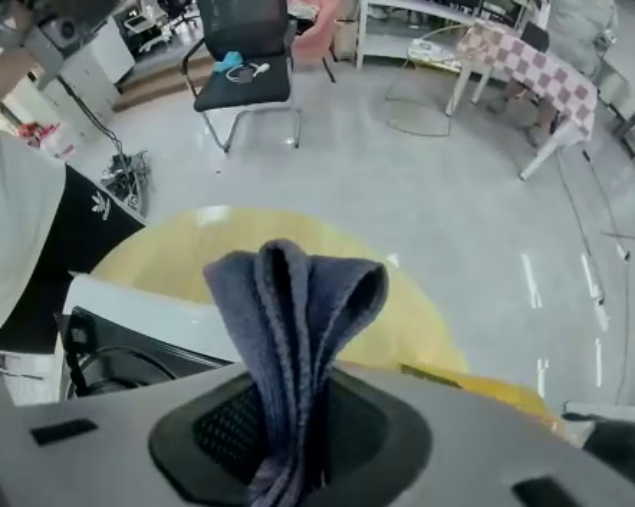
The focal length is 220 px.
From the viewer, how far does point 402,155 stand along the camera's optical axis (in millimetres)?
1228

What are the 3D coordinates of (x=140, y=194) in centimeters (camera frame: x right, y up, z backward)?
(-117.7, 39.8, -114.3)

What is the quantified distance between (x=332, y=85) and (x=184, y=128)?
127.2 cm

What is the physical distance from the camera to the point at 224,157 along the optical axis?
125.7cm

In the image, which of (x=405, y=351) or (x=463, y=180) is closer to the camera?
(x=405, y=351)

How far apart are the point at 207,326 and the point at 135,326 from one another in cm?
6.6

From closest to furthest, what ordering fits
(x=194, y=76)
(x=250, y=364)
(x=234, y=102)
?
1. (x=250, y=364)
2. (x=234, y=102)
3. (x=194, y=76)

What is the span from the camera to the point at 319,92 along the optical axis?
150.1 cm

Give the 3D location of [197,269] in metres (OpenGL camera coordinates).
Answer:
(-0.145, -0.020, -0.238)

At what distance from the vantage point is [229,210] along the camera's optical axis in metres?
0.264

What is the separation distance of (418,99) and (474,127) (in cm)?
48.6

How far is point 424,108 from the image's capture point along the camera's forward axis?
1.419 metres

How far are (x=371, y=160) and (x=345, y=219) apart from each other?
442 mm

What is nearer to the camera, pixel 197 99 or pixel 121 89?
pixel 197 99

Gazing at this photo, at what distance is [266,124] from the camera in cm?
136.2

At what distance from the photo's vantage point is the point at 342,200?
3.658ft

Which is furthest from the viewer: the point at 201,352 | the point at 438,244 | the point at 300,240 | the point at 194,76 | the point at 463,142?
the point at 194,76

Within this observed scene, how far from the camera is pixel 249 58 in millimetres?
966

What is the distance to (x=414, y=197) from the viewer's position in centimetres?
111.7

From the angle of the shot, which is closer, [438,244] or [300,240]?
[300,240]

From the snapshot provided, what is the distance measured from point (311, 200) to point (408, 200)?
1.712 ft

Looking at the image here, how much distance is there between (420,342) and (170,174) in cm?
162.7

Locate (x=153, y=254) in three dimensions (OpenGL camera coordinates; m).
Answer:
(-0.221, -0.003, -0.244)
